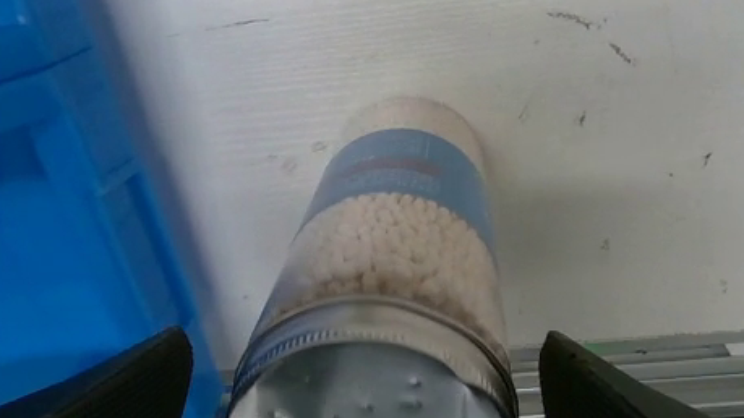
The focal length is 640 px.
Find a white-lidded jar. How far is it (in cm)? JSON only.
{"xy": [375, 410], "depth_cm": 11.6}
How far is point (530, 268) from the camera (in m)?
0.27
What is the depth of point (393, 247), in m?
0.14
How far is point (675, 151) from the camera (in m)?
0.24
